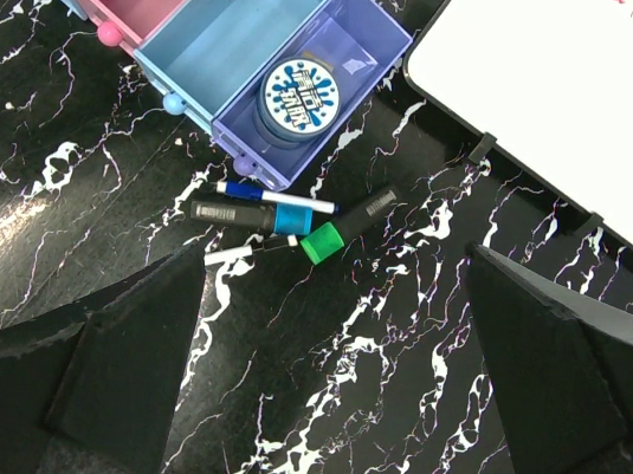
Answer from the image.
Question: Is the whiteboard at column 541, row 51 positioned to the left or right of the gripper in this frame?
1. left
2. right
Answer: 2

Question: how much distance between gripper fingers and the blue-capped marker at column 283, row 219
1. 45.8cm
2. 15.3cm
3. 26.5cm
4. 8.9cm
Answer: 3

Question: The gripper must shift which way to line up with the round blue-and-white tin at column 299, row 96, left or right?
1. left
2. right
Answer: 1

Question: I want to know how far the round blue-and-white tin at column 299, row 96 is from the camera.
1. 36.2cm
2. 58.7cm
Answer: 1

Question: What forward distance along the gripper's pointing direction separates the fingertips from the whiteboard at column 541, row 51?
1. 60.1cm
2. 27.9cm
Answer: 2

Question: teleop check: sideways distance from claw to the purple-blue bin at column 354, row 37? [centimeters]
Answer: 2.0cm to the right

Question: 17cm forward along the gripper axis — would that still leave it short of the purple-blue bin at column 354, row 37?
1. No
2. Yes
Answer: 2

